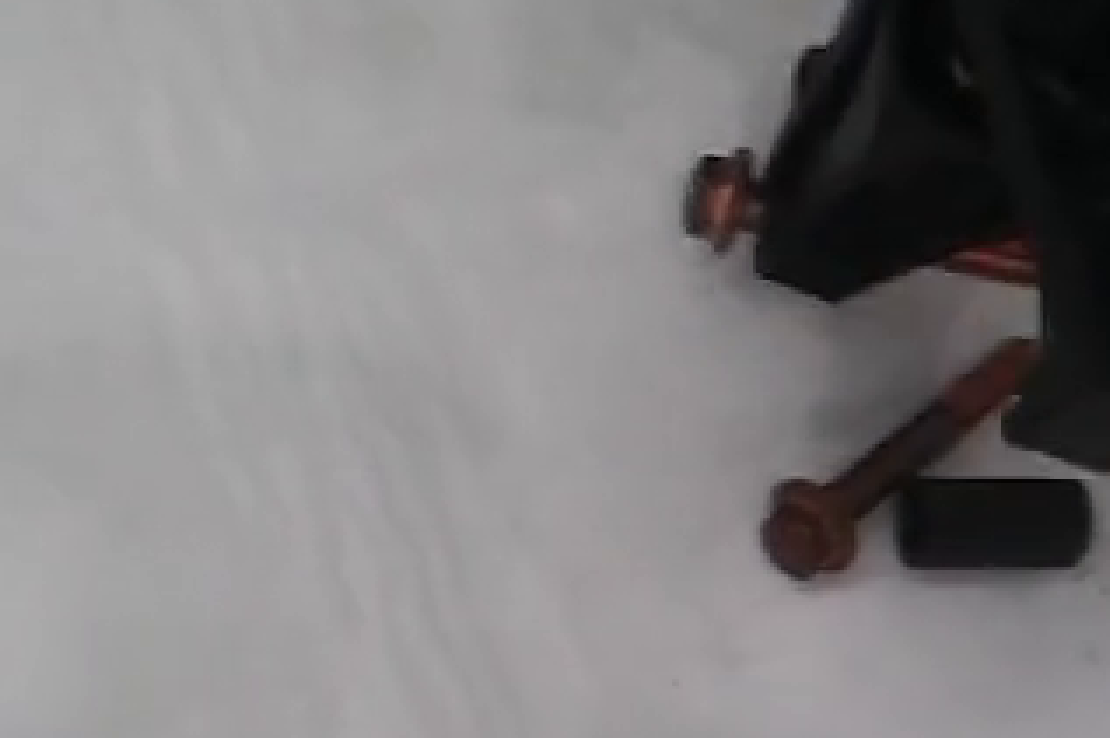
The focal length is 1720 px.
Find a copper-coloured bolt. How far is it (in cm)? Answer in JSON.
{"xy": [723, 204], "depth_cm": 34.2}
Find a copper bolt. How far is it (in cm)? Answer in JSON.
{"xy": [807, 533], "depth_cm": 32.0}
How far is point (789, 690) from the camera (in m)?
0.32
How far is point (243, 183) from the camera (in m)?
0.34
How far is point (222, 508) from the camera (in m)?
0.31
